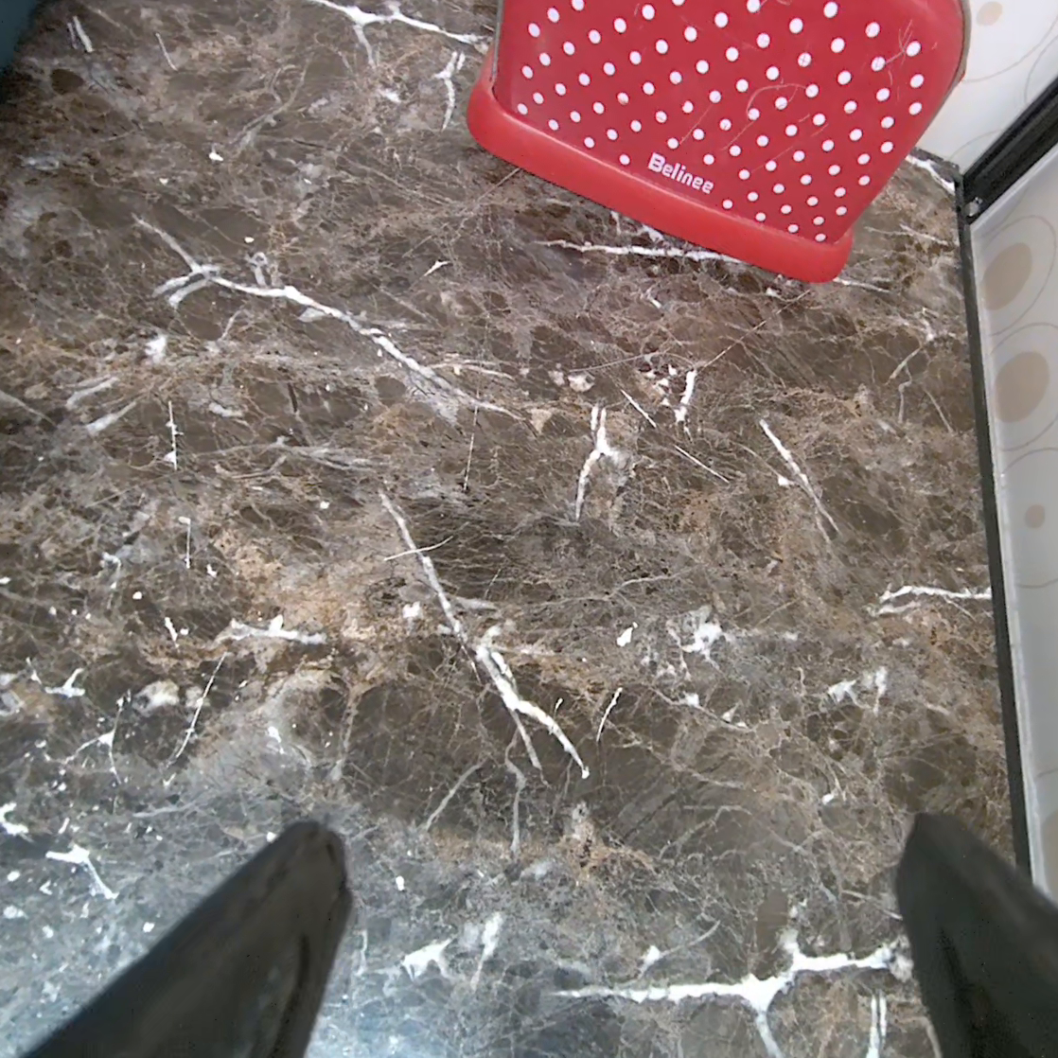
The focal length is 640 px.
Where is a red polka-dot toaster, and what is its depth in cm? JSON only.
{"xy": [724, 70], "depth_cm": 34.7}
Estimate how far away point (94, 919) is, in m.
0.251
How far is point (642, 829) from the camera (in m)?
0.320
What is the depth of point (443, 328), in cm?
38.0
